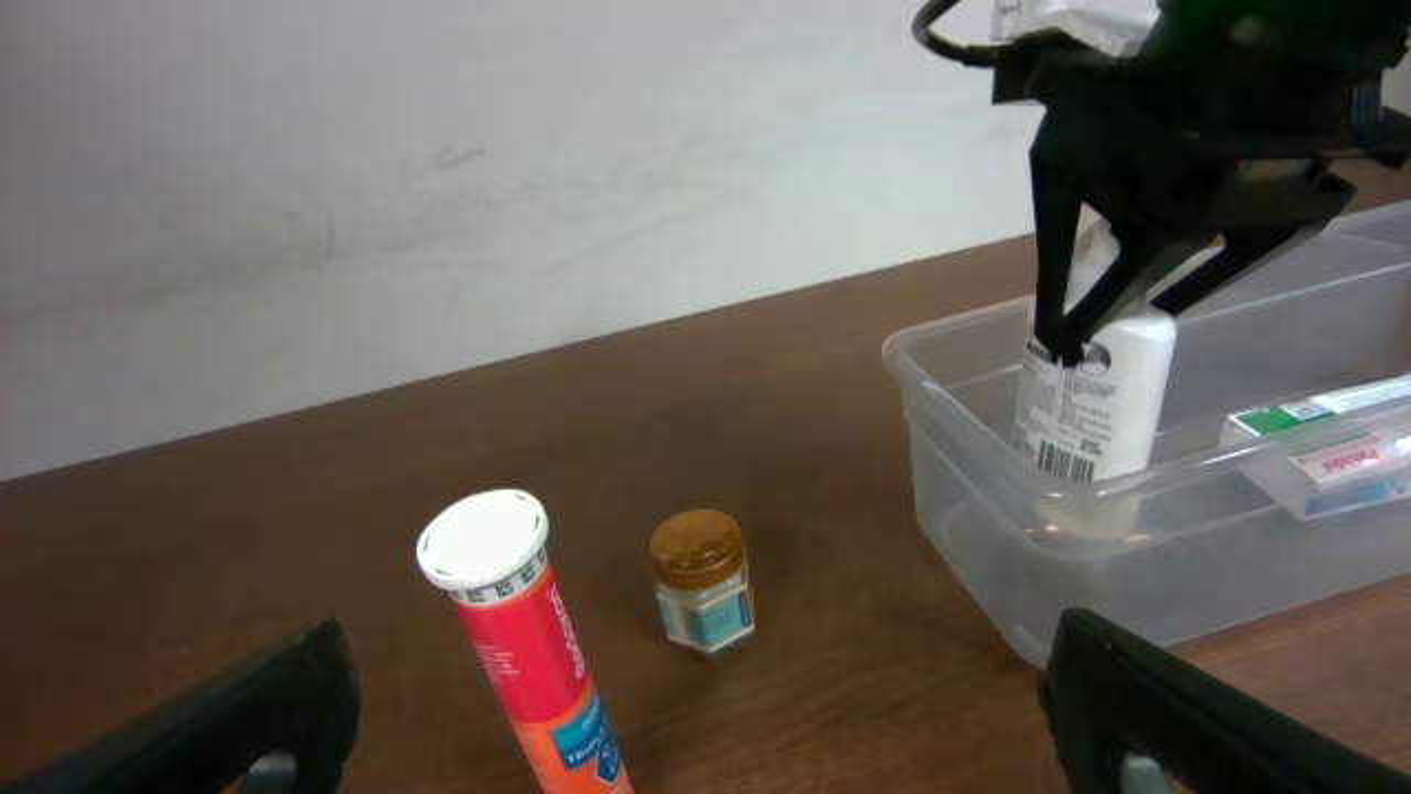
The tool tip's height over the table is 6.7 in.
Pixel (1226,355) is 1.9 in above the table.
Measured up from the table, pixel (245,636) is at 0.0 in.
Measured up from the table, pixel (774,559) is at 0.0 in.
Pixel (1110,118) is 7.6 in above the table.
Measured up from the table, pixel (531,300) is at 1.8 in.
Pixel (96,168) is 8.3 in above the table.
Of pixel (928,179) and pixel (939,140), pixel (939,140) is higher.
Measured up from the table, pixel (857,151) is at 4.2 in.
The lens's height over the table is 9.7 in.
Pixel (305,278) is 4.1 in above the table.
